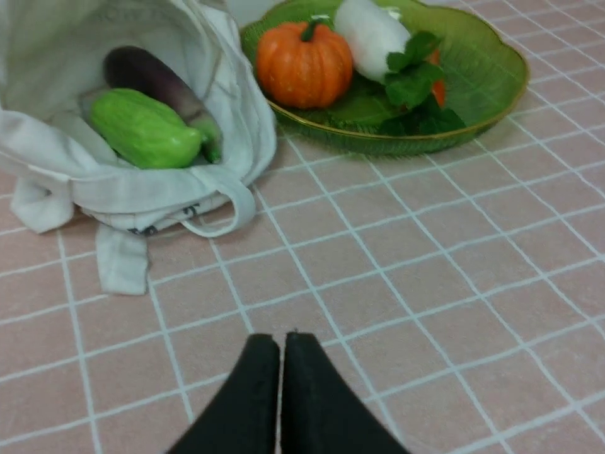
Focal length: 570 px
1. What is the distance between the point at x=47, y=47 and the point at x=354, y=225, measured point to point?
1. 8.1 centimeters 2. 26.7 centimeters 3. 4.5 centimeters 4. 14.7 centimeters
2
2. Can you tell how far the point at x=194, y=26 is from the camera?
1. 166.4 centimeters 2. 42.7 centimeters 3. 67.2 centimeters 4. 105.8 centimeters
2
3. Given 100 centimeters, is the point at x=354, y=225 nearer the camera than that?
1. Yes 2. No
1
